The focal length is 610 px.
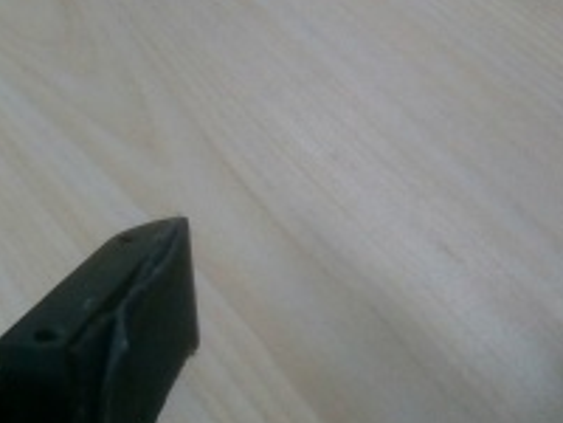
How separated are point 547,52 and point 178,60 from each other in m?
0.097

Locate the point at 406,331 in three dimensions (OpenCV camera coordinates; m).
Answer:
(0.026, 0.025, 0.124)

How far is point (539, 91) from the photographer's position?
0.142 meters

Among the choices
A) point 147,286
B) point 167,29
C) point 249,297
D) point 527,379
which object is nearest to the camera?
point 147,286

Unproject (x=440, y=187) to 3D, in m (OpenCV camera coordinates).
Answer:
(0.037, -0.005, 0.137)

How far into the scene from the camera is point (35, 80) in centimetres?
17.6

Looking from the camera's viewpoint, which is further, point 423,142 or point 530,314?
point 423,142

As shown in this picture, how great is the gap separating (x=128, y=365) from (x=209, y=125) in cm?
9.2

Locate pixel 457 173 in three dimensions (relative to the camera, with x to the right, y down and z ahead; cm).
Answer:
(4.1, -0.9, 13.7)

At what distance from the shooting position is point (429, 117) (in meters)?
0.145

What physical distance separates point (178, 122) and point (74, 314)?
0.095 metres

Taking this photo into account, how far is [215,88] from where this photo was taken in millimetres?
163

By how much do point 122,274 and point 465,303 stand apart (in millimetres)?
73

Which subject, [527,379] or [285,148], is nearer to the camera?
[527,379]

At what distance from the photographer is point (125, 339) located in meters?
0.074

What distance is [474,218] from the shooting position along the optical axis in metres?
0.132

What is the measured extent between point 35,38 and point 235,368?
11.4cm

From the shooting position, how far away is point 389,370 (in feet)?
0.398

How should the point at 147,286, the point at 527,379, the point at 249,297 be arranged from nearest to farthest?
the point at 147,286 < the point at 527,379 < the point at 249,297

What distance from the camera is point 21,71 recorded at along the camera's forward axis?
7.02 inches

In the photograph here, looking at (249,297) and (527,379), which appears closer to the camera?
(527,379)

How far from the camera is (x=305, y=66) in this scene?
0.524 feet
